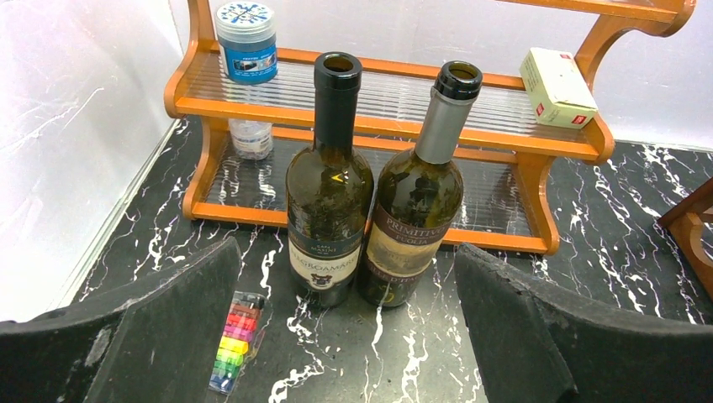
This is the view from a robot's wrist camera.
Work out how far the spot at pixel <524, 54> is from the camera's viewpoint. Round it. 0.61 metres
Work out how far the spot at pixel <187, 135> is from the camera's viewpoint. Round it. 0.58 metres
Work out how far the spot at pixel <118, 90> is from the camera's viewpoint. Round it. 0.50 metres
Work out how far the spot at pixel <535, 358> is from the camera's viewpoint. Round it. 0.08 metres
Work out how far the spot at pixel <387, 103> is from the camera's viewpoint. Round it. 0.43 metres
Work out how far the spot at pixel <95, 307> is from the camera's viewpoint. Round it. 0.08 metres
